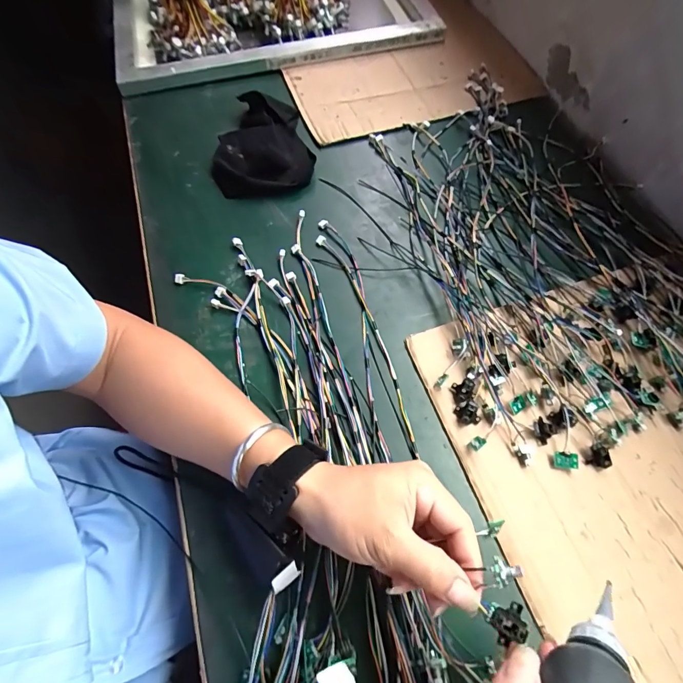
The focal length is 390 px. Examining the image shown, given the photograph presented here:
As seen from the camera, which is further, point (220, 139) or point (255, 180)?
point (220, 139)

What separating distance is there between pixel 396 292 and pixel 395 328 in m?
0.050

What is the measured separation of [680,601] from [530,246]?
1.121ft

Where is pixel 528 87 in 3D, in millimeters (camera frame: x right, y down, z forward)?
(286, -388, 603)

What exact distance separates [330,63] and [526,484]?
68.8 centimetres

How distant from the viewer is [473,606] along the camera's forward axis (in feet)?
0.741

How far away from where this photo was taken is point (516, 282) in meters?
0.434

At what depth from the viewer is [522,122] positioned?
560mm

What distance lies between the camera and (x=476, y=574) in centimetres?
23.2

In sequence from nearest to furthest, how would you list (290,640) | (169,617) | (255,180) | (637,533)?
(290,640)
(637,533)
(169,617)
(255,180)

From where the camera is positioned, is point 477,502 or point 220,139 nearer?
point 477,502

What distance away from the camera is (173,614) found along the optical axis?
1.178 ft

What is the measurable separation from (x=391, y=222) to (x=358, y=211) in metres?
0.045

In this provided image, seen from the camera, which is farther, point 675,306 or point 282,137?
point 282,137

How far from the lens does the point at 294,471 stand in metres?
0.268

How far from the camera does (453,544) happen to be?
0.244 meters

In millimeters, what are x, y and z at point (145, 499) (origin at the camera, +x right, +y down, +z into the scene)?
(-195, 157, 391)

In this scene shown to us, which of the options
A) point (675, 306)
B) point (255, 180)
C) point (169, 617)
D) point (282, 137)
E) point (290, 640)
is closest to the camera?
point (290, 640)

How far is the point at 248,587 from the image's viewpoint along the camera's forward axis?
0.305 meters

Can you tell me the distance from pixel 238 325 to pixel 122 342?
0.122 metres

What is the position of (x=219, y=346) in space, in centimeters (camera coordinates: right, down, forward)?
(-12.5, 0.5, 40.4)

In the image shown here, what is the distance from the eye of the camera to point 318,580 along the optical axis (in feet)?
0.990

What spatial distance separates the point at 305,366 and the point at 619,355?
1.006ft
